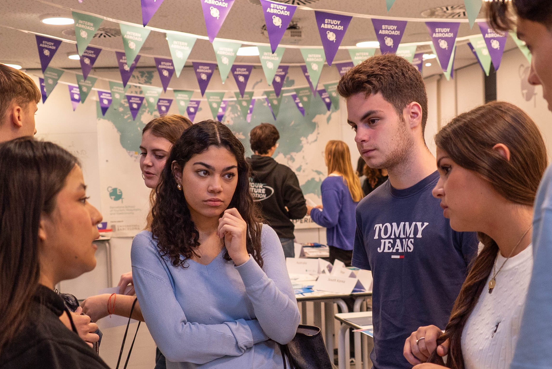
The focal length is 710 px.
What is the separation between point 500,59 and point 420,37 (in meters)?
2.25

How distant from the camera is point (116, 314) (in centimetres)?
245

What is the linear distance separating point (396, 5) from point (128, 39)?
256cm

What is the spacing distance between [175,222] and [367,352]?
2618mm

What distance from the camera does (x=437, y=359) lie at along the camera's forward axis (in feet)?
4.75

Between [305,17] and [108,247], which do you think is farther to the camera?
[108,247]

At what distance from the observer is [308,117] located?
10.6 metres

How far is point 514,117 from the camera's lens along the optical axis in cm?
144

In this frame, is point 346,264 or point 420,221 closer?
point 420,221

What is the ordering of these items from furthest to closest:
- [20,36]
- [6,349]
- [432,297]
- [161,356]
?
[20,36] > [161,356] > [432,297] > [6,349]

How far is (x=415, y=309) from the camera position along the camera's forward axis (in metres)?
1.89

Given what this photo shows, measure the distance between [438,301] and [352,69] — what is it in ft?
2.54

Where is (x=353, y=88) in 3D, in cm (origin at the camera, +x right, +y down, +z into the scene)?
(23, -28, 212)

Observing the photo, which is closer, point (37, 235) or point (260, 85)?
point (37, 235)

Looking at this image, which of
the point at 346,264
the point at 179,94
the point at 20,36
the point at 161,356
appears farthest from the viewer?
the point at 179,94

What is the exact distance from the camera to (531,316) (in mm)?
678

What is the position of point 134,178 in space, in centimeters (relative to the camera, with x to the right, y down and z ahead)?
(-206, -8, 1034)

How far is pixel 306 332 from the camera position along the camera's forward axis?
2068 mm

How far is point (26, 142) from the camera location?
115cm

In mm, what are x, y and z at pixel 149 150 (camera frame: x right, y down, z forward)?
(-511, -135, 2886)

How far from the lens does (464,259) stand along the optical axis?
1.88 meters

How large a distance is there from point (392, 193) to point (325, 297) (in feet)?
8.45

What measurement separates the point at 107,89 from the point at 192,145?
9014 millimetres
